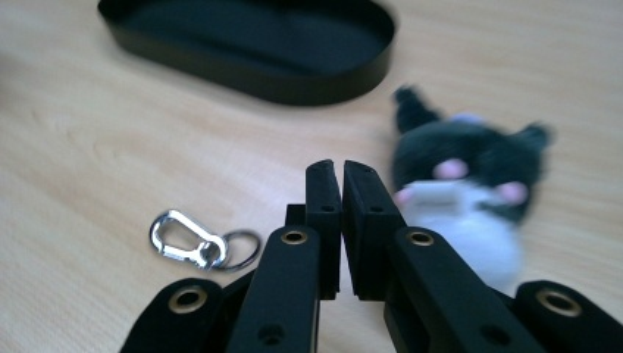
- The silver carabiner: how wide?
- 22 mm.
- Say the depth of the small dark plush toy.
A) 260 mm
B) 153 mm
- B
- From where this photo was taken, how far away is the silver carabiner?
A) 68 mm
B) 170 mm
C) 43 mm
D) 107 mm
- B
